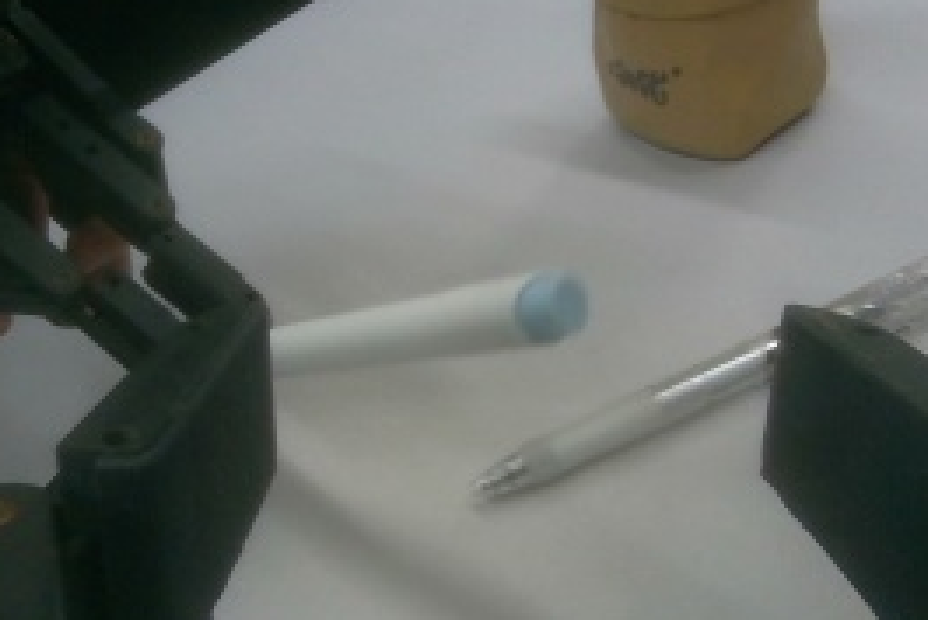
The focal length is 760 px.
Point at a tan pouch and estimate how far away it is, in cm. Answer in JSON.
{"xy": [712, 61], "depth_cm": 25.6}
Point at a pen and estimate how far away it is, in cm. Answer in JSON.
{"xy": [898, 299], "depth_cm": 20.3}
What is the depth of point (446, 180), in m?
0.335
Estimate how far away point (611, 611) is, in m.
0.174
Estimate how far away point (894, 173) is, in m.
0.250
